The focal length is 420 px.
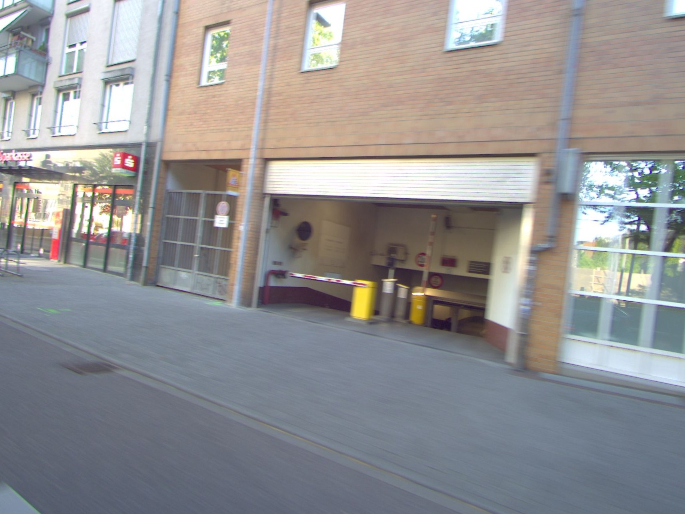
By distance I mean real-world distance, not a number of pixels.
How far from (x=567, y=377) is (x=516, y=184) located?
3.55m

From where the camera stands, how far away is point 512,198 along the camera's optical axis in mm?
8212

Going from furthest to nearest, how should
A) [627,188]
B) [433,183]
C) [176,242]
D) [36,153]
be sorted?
1. [36,153]
2. [176,242]
3. [433,183]
4. [627,188]

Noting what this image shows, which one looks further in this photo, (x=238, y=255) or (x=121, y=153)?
(x=121, y=153)

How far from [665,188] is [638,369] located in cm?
297

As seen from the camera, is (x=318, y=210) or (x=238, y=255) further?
(x=318, y=210)

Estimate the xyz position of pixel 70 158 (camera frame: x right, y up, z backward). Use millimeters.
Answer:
(-10365, 3601, -16504)

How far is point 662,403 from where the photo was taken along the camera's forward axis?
607 cm

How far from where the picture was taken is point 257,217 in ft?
37.5

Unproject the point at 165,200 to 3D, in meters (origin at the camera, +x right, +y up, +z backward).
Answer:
(-5.70, 1.75, -13.85)

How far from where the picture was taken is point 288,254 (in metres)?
13.3

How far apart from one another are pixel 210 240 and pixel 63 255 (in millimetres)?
5912

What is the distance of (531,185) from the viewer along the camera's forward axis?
806 centimetres

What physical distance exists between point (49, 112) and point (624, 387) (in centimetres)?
2121

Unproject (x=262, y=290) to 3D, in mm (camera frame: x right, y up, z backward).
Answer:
(-2277, -915, -12055)

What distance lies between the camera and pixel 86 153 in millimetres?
15845

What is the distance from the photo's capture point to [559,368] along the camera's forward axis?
7.45m

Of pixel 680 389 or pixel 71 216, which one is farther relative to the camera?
pixel 71 216

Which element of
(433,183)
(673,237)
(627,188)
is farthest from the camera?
(673,237)

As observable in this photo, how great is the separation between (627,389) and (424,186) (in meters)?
5.18

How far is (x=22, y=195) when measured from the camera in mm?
18363

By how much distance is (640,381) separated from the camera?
6.87m

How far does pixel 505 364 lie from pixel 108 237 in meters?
13.5
